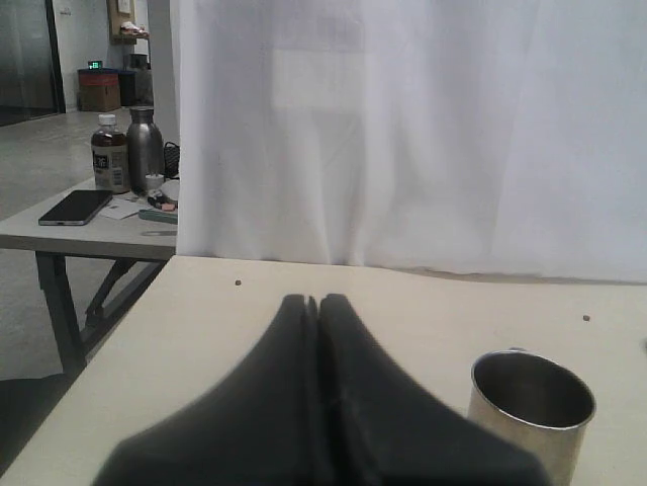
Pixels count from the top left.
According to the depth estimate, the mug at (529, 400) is 40.0 centimeters from the camera.
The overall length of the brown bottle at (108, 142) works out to 15.5 centimeters.
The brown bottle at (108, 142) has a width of 6.3 centimeters.
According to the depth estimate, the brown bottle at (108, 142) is 98.9 centimeters from the camera.
